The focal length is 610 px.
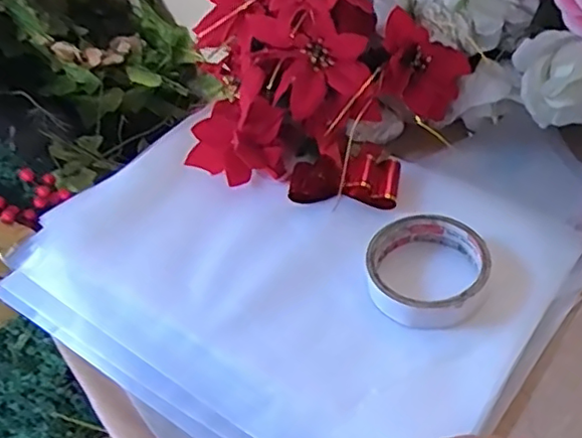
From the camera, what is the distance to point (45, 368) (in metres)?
0.845

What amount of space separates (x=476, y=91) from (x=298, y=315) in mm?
256

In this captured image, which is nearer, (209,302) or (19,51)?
(209,302)

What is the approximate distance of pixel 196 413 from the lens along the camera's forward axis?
0.389m

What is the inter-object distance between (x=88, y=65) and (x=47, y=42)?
0.295 ft

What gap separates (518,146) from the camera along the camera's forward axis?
515 millimetres

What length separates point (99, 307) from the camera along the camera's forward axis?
18.12 inches

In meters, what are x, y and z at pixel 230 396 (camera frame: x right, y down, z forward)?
(-0.038, 0.115, 0.388)

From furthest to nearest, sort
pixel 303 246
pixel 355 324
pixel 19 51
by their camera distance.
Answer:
pixel 19 51, pixel 303 246, pixel 355 324

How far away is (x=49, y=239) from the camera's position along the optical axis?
0.501 meters

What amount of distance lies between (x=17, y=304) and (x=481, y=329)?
353mm

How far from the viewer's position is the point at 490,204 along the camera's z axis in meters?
0.478

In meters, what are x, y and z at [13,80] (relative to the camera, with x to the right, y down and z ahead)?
(-0.460, -0.228, 1.109)

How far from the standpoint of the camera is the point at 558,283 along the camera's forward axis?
0.418 m

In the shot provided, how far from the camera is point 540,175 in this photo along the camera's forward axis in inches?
19.54

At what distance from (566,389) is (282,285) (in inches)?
8.12

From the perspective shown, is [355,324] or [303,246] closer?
[355,324]

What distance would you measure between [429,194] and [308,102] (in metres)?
0.126

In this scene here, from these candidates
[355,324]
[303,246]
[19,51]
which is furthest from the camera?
[19,51]

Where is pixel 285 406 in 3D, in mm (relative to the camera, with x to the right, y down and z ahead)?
(-2, 118, 375)

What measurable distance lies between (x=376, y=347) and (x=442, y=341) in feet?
0.147

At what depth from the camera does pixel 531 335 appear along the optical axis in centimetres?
39.0
